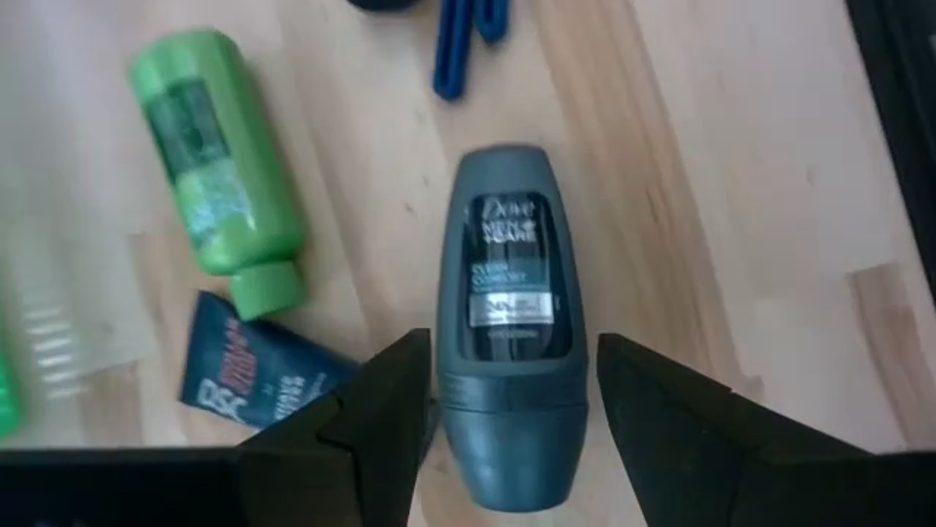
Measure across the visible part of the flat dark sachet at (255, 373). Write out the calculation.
True size ≈ 4.0 cm
Edge pixels: (233, 421), (279, 324)
Size in pixels = √((279 - 233)² + (421 - 324)²) = 107 px
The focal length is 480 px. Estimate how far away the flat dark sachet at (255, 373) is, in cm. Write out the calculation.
Distance = focal length · true size / size in pixels = 480 · 4.0 / 107 = 17.9 cm
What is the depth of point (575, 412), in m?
0.14
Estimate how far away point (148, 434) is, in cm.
19.1
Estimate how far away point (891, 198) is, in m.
0.16
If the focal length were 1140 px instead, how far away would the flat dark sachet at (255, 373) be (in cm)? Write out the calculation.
Distance = focal length · true size / size in pixels = 1140 · 4.0 / 107 = 42.6 cm
